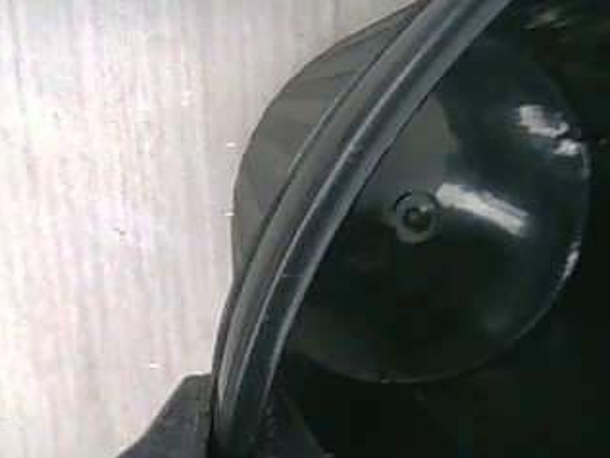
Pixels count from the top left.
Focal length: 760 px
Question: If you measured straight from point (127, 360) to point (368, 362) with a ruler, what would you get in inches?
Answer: Approximately 5.8 inches.

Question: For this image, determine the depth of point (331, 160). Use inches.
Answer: 4.0 inches.

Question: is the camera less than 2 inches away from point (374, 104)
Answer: no

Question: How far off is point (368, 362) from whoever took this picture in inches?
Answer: Depth: 12.3 inches.

